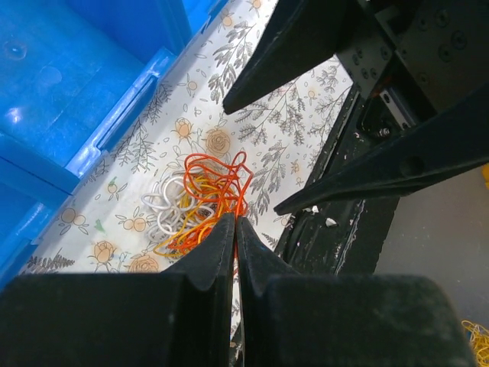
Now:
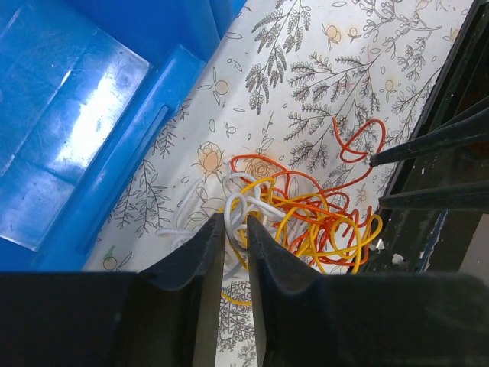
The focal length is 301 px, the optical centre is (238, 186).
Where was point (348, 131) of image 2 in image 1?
[281, 121]
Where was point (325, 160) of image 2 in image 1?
[265, 138]
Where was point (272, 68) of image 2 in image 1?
[226, 77]
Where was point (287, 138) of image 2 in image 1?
[237, 120]
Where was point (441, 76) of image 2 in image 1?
[352, 92]
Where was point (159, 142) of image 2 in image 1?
[150, 114]
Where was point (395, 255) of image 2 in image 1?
[328, 219]
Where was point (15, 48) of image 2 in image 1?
[72, 54]
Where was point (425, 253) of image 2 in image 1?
[354, 220]
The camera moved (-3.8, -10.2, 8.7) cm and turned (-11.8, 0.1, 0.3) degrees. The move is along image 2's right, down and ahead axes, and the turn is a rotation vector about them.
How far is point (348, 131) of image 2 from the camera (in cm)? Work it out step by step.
In image 1: (281, 121)
Lens distortion: small
With the camera's turn undone = (281, 121) rotated by (11.8, -0.1, -0.3) degrees = (283, 52)
Disparity in y = 52 - 131 = -79 px
Pixels from centre = 52 - 186 = -134 px
Depth = (focal length · move down - pixels from centre · move ahead) / disparity = (301 · (-10.2) - (-134) · 8.7) / (-79) = (-3070.2 - (-1165.8)) / (-79) = -1904.4 / (-79) = 24.1 cm
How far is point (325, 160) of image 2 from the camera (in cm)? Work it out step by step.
In image 1: (265, 138)
Lens distortion: small
With the camera's turn undone = (265, 138) rotated by (11.8, -0.1, -0.3) degrees = (266, 71)
Disparity in y = 71 - 160 = -89 px
Pixels from centre = 71 - 186 = -115 px
Depth = (focal length · move down - pixels from centre · move ahead) / disparity = (301 · (-10.2) - (-115) · 8.7) / (-89) = (-3070.2 - (-1000.5)) / (-89) = -2069.7 / (-89) = 23.3 cm
